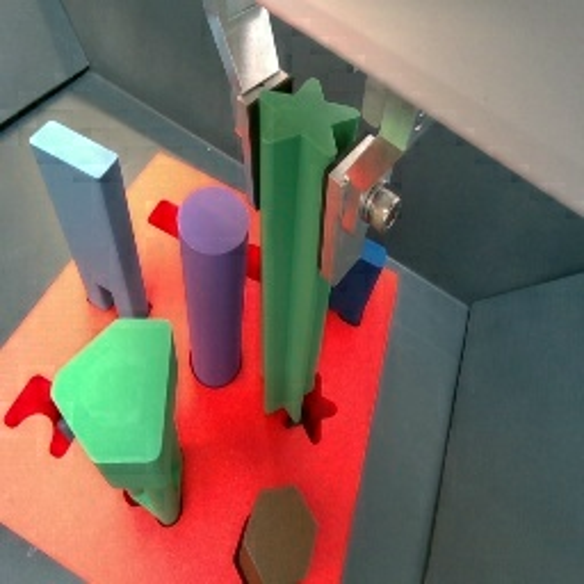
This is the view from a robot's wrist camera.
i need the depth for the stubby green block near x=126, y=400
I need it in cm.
11.9 cm.

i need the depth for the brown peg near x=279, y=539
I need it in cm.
15.2 cm.

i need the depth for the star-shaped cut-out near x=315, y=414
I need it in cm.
23.5 cm.

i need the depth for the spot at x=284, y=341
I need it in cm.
18.5 cm.

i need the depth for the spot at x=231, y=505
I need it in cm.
20.2 cm.

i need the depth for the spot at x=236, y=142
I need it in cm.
39.5 cm.

